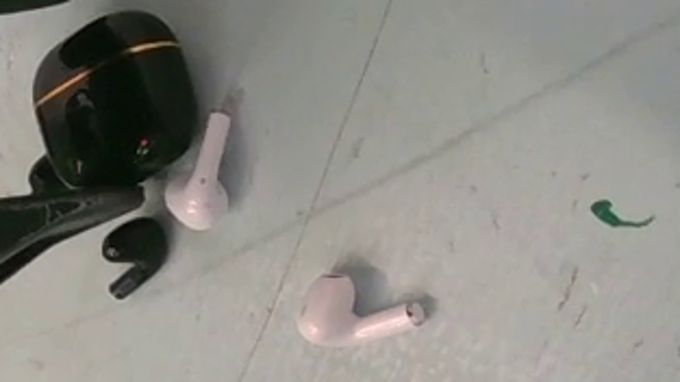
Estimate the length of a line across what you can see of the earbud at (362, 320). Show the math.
Physical span: about 2.5 cm
Opposite edges: (304, 301), (401, 333)
Span in the image = sqrt((401 - 304)^2 + (333 - 301)^2) = 102 px
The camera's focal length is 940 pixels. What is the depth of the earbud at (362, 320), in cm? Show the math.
Depth = focal length * physical span / span in the image = 940 * 2.5 / 102 = 23.0 cm
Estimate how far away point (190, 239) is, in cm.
27.0
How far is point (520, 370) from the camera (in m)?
0.210
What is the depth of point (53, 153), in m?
0.260
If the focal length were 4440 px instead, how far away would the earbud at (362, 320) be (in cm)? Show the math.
Depth = focal length * physical span / span in the image = 4440 * 2.5 / 102 = 108.8 cm
